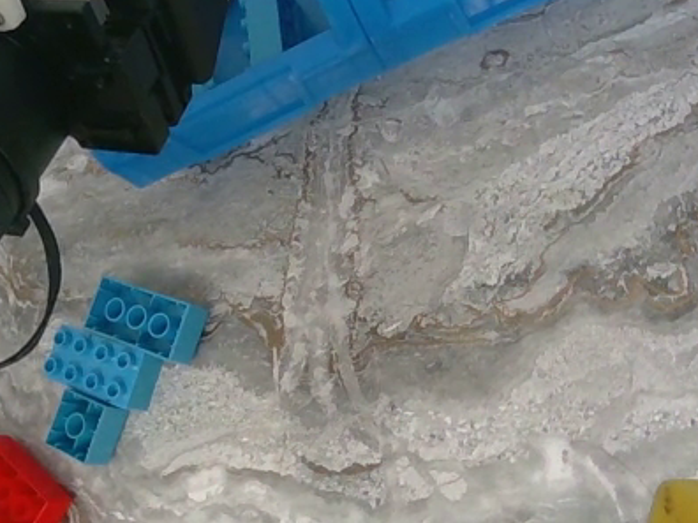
If the goal is to get the light blue plastic brick seen at (99, 365) farther from the photo's vertical midline, should I tap its left or right side? right
If the light blue plastic brick seen at (99, 365) were knocked straight sideways toward the farther of the photo's left and right edges, which edge would it head for, right or left? right
